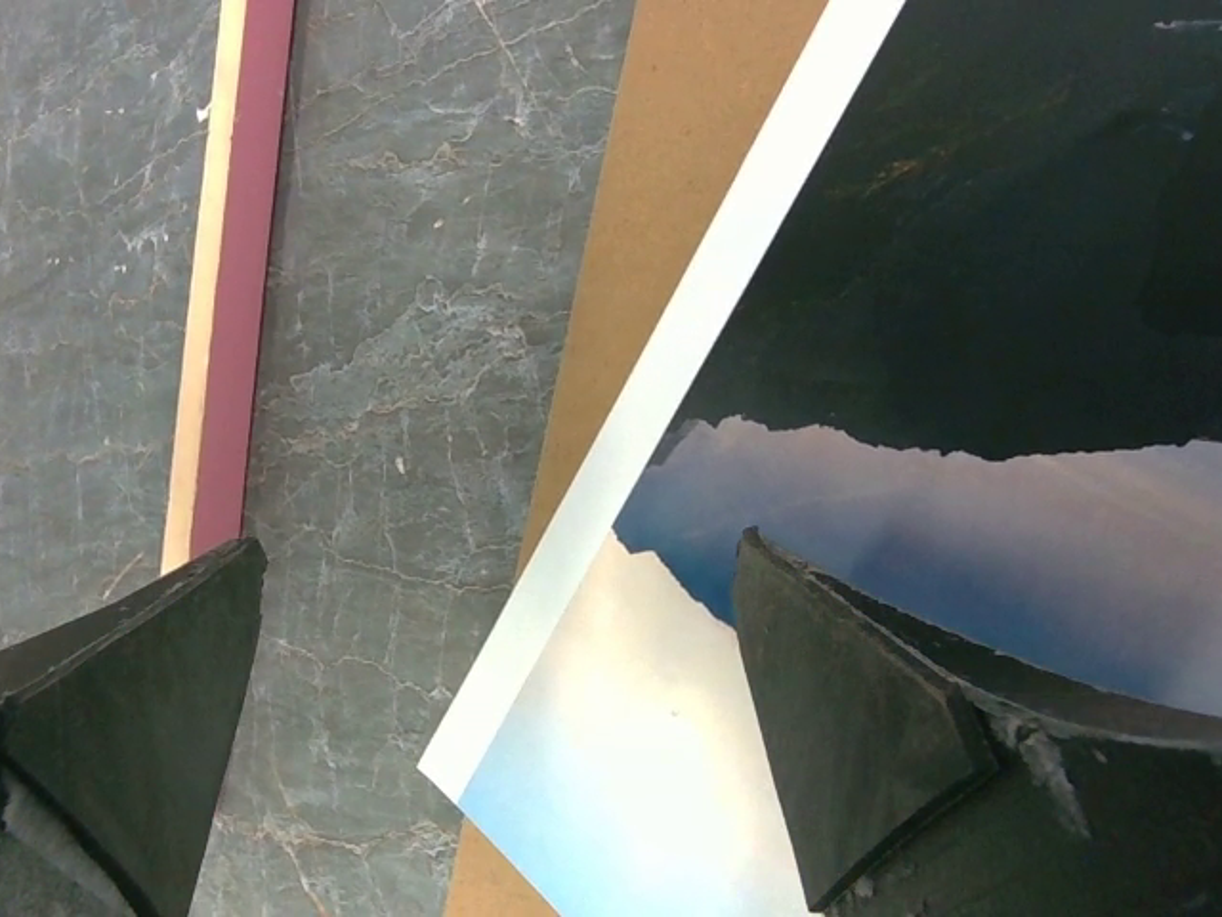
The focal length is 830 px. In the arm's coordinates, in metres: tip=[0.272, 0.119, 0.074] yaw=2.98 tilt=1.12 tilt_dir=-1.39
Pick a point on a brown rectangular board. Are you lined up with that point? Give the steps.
Brown rectangular board: at (724, 46)
Spot straight below the gripper: (642, 558)
Gap right in the image ≈ 0.025 m
Gap up in the image ≈ 0.124 m
Image right, in the arm's axes = (cos(yaw), sin(yaw)) = (cos(2.98), sin(2.98)) = (-0.987, 0.161)
Image up, in the arm's axes = (-sin(yaw), cos(yaw)) = (-0.161, -0.987)
Move = gap right × image right + gap up × image up = 0.025 × (-0.987, 0.161) + 0.124 × (-0.161, -0.987) = (-0.045, -0.118) m
Goal = tip + move = (0.272, 0.119) + (-0.045, -0.118) = (0.227, 0.001) m
Distance to move = √((-0.045)² + (-0.118)²) = 0.126 m
Lined up (within 0.02 m)? 0.126 ≥ 0.02, so no
